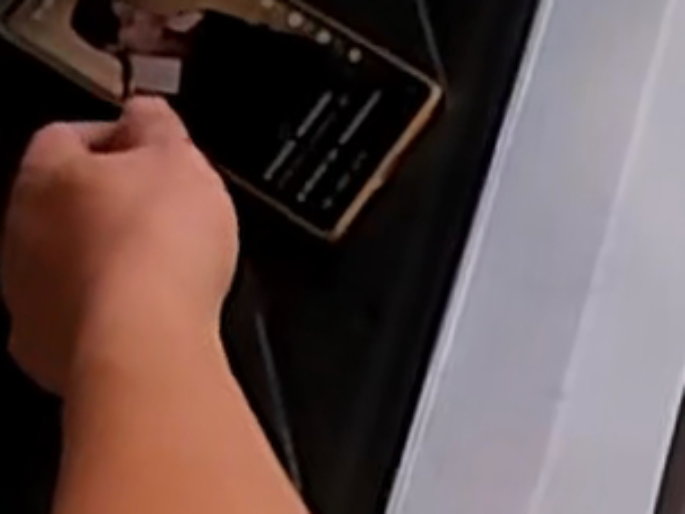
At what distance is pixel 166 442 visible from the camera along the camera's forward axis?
38.4 cm

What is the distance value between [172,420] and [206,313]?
7.6cm

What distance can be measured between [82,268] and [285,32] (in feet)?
0.507

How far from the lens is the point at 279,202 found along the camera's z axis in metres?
0.594

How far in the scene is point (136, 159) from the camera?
1.721 feet

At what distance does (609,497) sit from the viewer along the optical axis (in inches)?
26.22

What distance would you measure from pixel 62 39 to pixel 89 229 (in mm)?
140

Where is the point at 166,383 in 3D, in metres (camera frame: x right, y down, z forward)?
(-0.046, 0.033, 0.416)

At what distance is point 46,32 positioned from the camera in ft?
2.050

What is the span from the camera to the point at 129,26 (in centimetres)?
61.5

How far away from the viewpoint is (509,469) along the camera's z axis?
0.601m

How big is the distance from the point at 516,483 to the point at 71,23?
0.245 m

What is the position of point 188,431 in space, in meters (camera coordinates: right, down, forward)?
(-0.038, 0.043, 0.393)

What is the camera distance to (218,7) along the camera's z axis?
61.8 cm

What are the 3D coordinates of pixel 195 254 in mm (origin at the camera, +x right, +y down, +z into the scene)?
(-45, -1, 488)

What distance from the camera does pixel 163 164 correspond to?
52.3 cm
